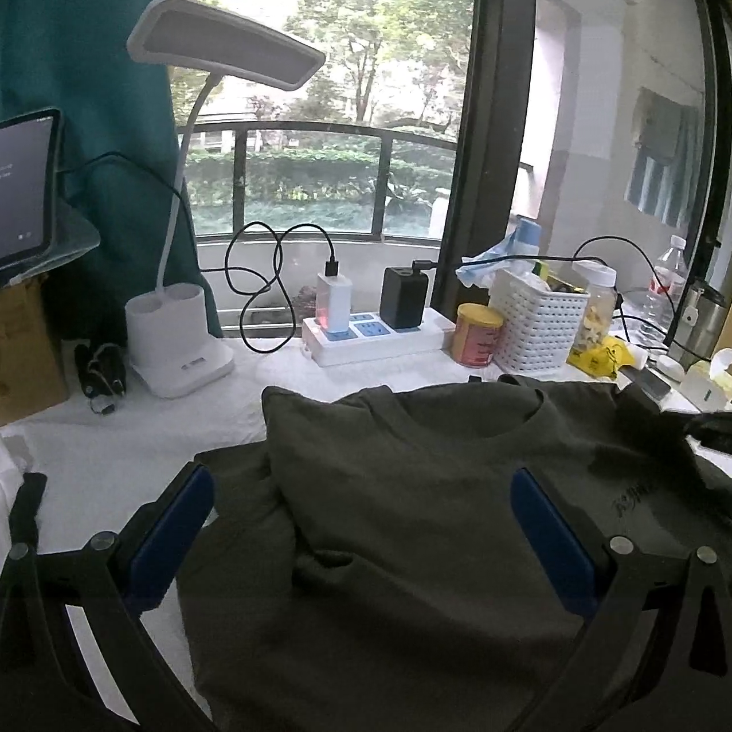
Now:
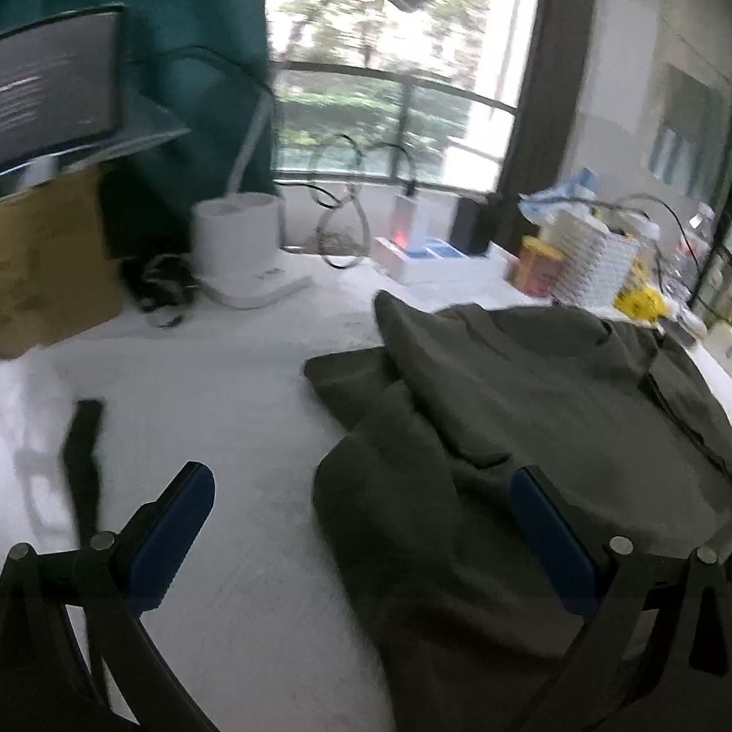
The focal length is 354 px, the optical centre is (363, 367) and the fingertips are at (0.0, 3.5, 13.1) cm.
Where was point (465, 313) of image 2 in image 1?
[370, 399]
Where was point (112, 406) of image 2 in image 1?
[50, 482]
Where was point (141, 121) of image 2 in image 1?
[67, 236]
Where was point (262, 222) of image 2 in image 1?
[188, 313]
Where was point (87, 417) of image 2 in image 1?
[31, 490]
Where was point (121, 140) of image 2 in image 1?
[50, 255]
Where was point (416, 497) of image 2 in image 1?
[247, 589]
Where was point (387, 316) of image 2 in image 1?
[267, 414]
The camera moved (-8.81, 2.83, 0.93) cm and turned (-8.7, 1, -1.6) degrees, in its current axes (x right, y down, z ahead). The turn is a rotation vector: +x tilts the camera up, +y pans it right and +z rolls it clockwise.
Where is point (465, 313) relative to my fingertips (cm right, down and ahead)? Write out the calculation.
Match in image 1: (370, 399)
Lens distortion: small
Without the rotation = (370, 399) rotated by (8.7, -1, 1.6) degrees = (364, 345)
Parallax in x = 364 - 465 = -101 px
Pixels from centre = 364 - 363 = 1 px
Depth = (focal length * move right - pixels from centre * move ahead) / parallax = (354 * (-8.81) - 1 * 0.93) / (-101) = (-3118.74 - 0.93) / (-101) = -3119.67 / (-101) = 30.9 cm
Right of the camera ~ 9.2 cm
Down from the camera ~ -4.9 cm
Offset = (right, down, depth) - fingertips = (9.2, -4.9, 30.9) - (0.0, 3.5, 13.1) = (9.2, -8.4, 17.8) cm
Between the fingers? no
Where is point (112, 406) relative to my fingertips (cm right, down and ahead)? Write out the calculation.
Match in image 1: (50, 482)
Lens distortion: too large to triangulate
Estimated depth ~ 18.0 cm
Right of the camera ~ -15.8 cm
Down from the camera ~ 2.4 cm
Offset = (right, down, depth) - fingertips = (-15.8, 2.4, 18.0) - (0.0, 3.5, 13.1) = (-15.8, -1.1, 4.9) cm
Between the fingers? no
